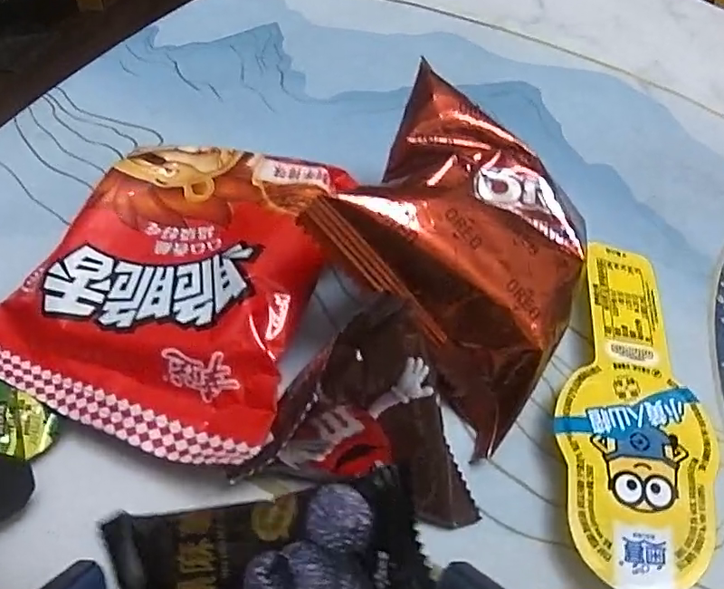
### What distance is the surface at (325,540) from the camera at in centimetres? Format: JSON
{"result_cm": 12.7}

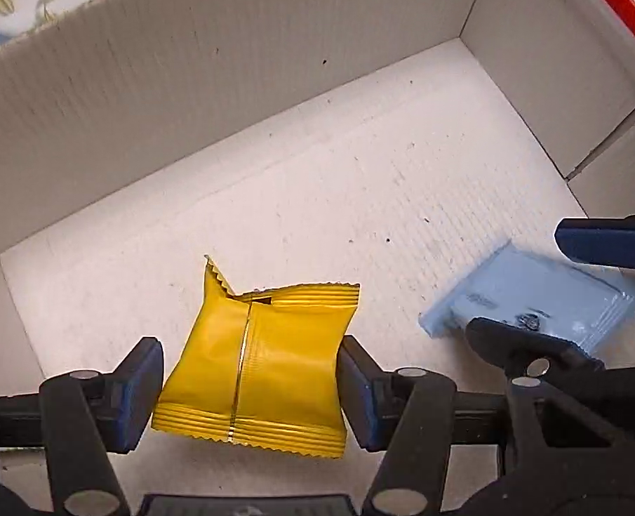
### What distance is the surface at (460,217) from the camera at in centimetres? Format: JSON
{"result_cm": 24.1}

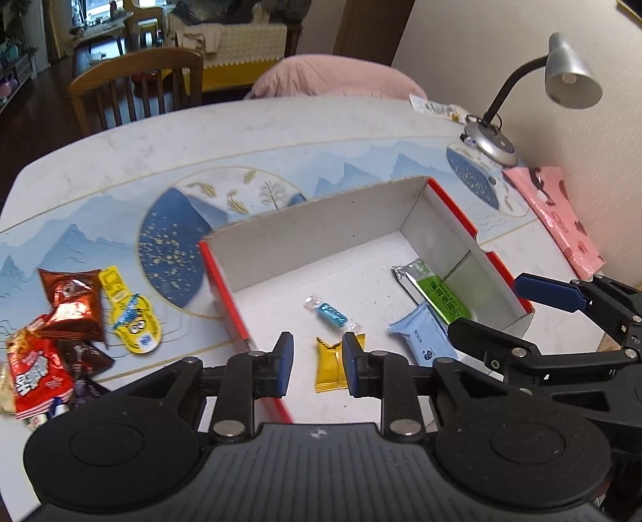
### What distance is the surface at (486,83) from the camera at in centimetres? Format: JSON
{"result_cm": 74.0}

